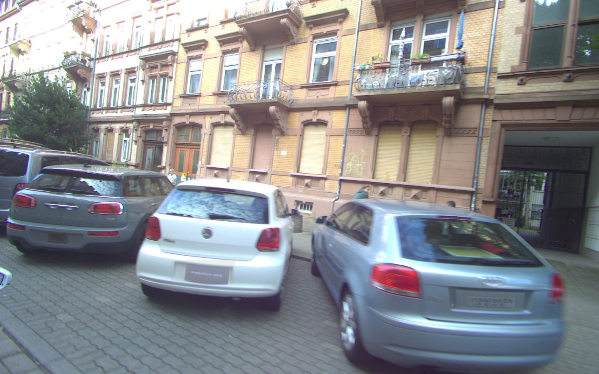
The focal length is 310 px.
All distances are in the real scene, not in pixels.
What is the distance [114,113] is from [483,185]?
22.5 meters

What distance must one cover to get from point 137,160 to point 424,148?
56.2 feet

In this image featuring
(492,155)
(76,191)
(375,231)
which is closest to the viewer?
(375,231)

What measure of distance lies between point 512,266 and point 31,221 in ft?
18.5

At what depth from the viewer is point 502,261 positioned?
8.11 ft

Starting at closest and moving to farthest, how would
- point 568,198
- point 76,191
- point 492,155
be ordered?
point 76,191 < point 492,155 < point 568,198

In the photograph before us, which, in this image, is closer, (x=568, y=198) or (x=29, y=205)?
(x=29, y=205)

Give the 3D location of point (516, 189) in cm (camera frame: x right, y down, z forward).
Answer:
(2273, -59, 3241)

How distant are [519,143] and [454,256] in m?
11.6

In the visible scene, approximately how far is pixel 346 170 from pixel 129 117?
15898mm

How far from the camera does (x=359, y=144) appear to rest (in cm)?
1180

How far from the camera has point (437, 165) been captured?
10.3 metres

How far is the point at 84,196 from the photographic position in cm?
434

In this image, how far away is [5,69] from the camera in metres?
33.0

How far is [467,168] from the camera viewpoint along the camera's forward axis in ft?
32.4

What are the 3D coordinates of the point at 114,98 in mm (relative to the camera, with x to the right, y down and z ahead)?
(-13347, -6654, 22031)

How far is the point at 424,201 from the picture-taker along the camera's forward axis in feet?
34.5

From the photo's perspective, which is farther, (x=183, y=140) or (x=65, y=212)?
(x=183, y=140)

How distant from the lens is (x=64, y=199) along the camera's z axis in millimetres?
4237

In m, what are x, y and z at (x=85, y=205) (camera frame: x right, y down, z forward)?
(-2.99, 0.14, 4.29)

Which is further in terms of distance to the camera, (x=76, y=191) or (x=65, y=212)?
(x=76, y=191)

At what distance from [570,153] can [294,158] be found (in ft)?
36.3

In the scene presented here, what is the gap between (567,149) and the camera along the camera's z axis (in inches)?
454
